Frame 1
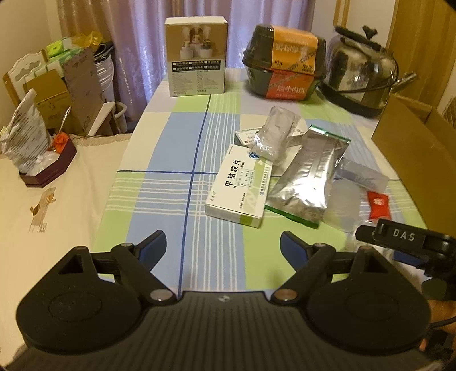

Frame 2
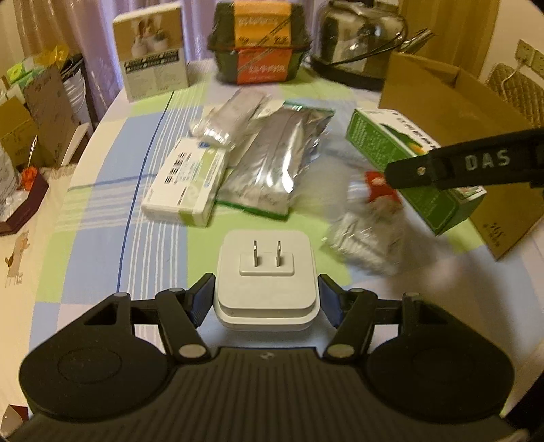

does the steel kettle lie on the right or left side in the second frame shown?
Right
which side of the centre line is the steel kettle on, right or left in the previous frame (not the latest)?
Right
